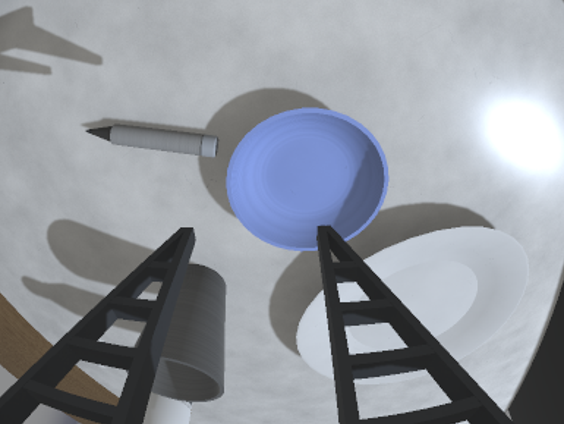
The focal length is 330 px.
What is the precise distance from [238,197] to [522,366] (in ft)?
1.984

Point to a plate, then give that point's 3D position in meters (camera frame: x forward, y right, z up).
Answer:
[437,288], at (0.291, 0.151, -0.078)

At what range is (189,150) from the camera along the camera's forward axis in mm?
200

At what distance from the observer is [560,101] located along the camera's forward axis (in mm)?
188

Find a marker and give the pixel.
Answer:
[158,140]

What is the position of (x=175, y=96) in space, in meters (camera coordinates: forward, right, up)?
(0.193, -0.070, 0.074)

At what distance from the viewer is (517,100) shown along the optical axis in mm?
191

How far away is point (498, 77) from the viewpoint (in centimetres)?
18.2

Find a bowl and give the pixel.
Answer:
(306,178)

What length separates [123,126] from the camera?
0.195m

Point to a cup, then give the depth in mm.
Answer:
(194,341), 204 mm

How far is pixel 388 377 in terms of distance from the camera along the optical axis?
35.9 centimetres

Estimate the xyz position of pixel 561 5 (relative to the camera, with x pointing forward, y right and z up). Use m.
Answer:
(0.145, 0.215, 0.145)

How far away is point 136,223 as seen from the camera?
0.825 feet

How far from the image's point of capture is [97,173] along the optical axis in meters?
0.226

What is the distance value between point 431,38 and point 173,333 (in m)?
0.256
